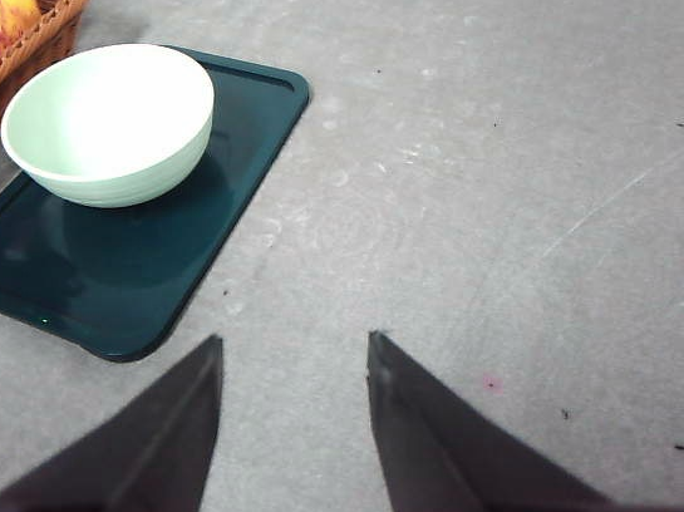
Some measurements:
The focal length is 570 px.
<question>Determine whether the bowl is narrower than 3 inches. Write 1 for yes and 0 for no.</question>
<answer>0</answer>
